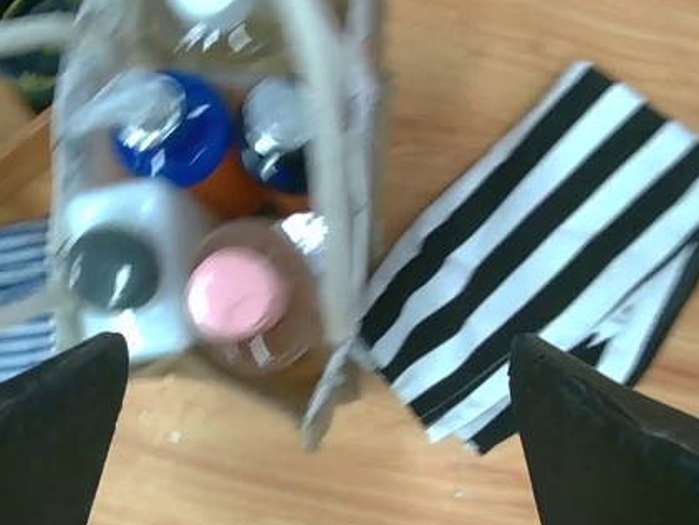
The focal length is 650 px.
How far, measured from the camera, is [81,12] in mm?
276

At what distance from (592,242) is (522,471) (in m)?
0.15

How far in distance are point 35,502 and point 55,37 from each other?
22.1 cm

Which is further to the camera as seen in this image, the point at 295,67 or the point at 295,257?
the point at 295,67

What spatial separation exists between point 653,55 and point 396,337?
250 mm

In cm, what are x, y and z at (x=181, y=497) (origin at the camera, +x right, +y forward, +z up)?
(-11.1, 42.1, -15.5)

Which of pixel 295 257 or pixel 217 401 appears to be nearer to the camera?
pixel 295 257

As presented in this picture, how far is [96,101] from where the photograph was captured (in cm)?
25.9

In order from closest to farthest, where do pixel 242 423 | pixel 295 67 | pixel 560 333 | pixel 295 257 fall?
pixel 295 257
pixel 295 67
pixel 560 333
pixel 242 423

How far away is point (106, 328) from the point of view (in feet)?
0.87

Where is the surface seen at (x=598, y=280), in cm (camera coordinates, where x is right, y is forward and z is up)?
(15.4, 39.8, -1.1)

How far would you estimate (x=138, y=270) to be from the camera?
0.818 feet

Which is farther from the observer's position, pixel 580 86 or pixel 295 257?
pixel 580 86

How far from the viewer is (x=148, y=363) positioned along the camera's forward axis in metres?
0.27

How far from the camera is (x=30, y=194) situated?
0.44m

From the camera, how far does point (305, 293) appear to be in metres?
0.27

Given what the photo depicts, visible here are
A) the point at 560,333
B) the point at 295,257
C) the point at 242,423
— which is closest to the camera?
the point at 295,257

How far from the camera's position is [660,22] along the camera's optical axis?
0.42 m

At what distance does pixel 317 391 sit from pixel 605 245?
0.740 feet

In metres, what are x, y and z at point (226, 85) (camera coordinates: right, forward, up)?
(-0.057, 0.297, 0.082)

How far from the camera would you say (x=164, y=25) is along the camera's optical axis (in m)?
0.30

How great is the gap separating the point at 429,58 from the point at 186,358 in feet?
0.88

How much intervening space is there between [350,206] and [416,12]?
0.782 feet
